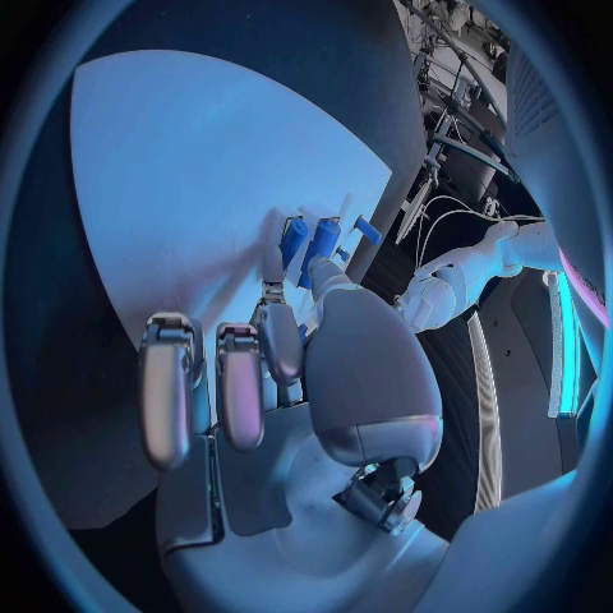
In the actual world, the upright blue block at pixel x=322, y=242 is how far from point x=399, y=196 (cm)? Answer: ~45.5 centimetres
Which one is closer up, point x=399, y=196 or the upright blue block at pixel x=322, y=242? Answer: Going with the upright blue block at pixel x=322, y=242.
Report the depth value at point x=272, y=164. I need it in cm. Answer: Its depth is about 9.3 centimetres.
